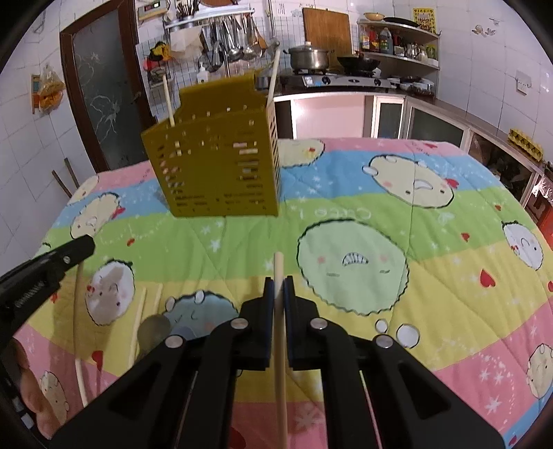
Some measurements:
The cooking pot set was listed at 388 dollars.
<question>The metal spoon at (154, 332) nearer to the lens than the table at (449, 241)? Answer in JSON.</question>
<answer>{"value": true}</answer>
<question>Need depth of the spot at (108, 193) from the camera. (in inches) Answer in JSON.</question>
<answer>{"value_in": 14.2}</answer>
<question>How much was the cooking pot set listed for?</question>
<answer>388 dollars</answer>
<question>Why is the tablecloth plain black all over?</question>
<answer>It isn't; it's multicoloured and patterned.</answer>
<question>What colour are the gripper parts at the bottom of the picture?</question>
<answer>The gripper parts are mostly black.</answer>
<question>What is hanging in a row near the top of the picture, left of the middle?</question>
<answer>Kitchen utensils.</answer>
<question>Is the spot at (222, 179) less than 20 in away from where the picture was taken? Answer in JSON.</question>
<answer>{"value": true}</answer>
